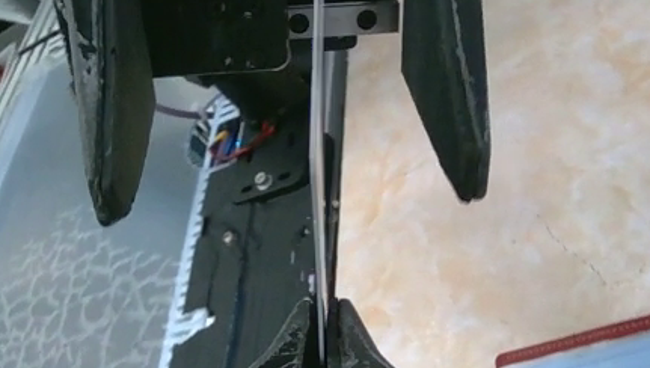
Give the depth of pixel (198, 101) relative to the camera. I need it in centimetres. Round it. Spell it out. Sixty-three centimetres
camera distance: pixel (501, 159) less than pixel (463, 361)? No
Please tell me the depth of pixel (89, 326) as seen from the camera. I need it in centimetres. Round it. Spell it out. Fifty-three centimetres
